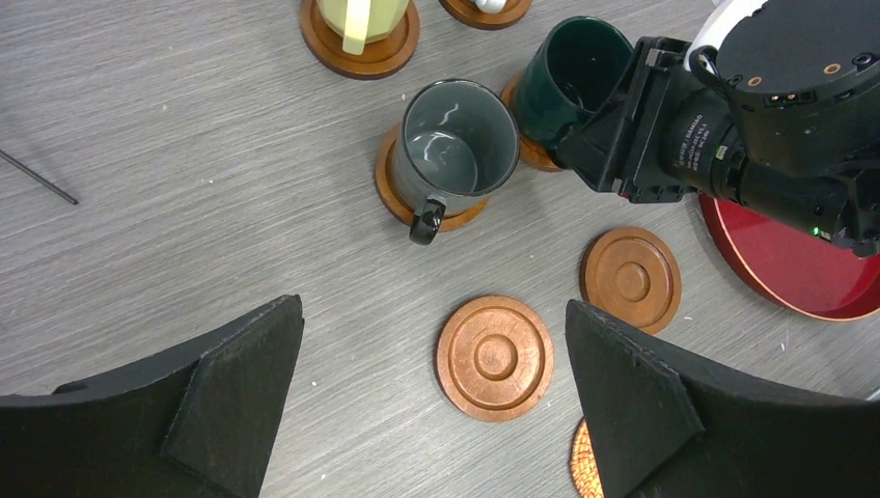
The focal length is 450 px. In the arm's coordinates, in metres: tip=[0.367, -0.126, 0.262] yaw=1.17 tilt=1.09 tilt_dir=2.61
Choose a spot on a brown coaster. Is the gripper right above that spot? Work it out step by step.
Brown coaster: at (493, 348)
Spot straight below the gripper: (369, 329)
Gap right in the image ≈ 0.110 m
Gap up in the image ≈ -0.015 m
Image right, in the arm's axes = (cos(yaw), sin(yaw)) = (cos(1.17), sin(1.17)) = (0.390, 0.921)
Image up, in the arm's axes = (-sin(yaw), cos(yaw)) = (-0.921, 0.390)
Move = gap right · image right + gap up · image up = 0.110 · (0.390, 0.921) + (-0.015) · (-0.921, 0.390) = (0.057, 0.095) m
New position = tip + move = (0.367, -0.126) + (0.057, 0.095) = (0.424, -0.031) m
Length of the move = √(0.057² + 0.095²) = 0.111 m
Lined up (within 0.02 m)? 0.111 ≥ 0.02, so no
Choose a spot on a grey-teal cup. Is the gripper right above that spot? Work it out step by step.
Grey-teal cup: at (457, 149)
Spot straight below the gripper: (369, 329)
Gap right in the image ≈ 0.072 m
Gap up in the image ≈ 0.160 m
Image right, in the arm's axes = (cos(yaw), sin(yaw)) = (cos(1.17), sin(1.17)) = (0.390, 0.921)
Image up, in the arm's axes = (-sin(yaw), cos(yaw)) = (-0.921, 0.390)
Move = gap right · image right + gap up · image up = 0.072 · (0.390, 0.921) + 0.160 · (-0.921, 0.390) = (-0.119, 0.129) m
New position = tip + move = (0.367, -0.126) + (-0.119, 0.129) = (0.248, 0.003) m
Length of the move = √((-0.119)² + 0.129²) = 0.176 m
Lined up (within 0.02 m)? 0.176 ≥ 0.02, so no
